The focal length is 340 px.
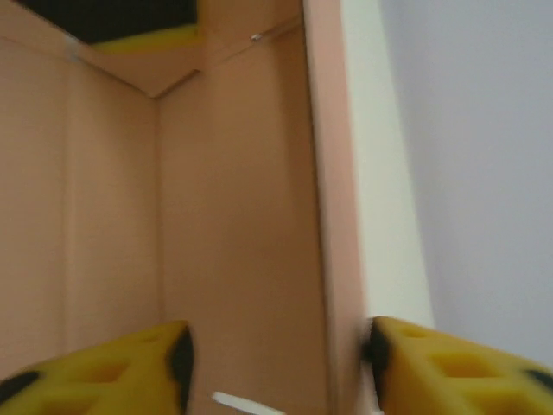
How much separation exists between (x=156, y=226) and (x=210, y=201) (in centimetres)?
3.1

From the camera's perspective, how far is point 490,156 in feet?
1.256

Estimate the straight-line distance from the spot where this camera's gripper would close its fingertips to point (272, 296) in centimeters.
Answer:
1.7

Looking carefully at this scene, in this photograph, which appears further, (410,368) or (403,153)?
(403,153)

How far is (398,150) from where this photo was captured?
406mm

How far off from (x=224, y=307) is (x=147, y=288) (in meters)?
0.037

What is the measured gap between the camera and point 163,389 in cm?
6.9

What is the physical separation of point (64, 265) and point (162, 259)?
35 mm

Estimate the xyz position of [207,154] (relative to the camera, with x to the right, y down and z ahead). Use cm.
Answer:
(-2.7, -2.0, 12.8)

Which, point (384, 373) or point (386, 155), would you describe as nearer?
point (384, 373)

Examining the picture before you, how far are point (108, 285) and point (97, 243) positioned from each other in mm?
17

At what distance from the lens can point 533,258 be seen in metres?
0.386

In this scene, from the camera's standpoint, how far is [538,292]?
39.3cm

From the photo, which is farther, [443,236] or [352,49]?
[443,236]

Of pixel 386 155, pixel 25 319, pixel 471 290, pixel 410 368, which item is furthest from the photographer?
pixel 471 290

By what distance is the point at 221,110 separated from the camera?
124 mm

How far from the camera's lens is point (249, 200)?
0.382ft

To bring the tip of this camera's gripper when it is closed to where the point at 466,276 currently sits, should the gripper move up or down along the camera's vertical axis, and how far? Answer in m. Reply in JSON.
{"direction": "down", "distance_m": 0.054}

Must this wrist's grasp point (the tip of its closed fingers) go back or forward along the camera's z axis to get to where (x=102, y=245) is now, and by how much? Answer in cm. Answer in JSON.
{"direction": "forward", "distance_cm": 3.4}

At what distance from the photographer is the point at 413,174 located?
0.433 m

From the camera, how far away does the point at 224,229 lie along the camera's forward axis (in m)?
0.122

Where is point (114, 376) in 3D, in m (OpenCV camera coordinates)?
(-0.035, 0.036, 0.072)

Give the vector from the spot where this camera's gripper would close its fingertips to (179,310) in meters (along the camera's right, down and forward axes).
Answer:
(-0.041, 0.006, 0.041)

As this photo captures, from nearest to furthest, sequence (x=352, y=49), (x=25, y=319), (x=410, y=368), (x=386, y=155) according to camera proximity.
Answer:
(x=410, y=368) < (x=25, y=319) < (x=352, y=49) < (x=386, y=155)

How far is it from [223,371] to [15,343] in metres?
0.069

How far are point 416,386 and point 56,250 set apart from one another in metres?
0.119

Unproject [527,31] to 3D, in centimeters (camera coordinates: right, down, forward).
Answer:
(24.7, -17.4, 33.1)
